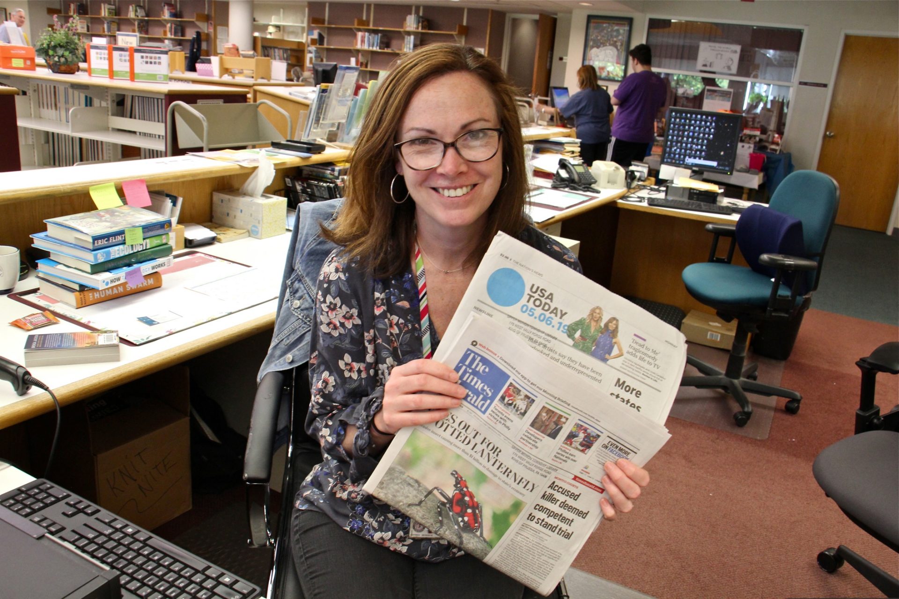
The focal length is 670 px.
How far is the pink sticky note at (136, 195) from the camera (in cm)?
190.8
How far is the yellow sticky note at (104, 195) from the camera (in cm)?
181.4
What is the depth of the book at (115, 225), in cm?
162.9
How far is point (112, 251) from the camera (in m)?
1.61
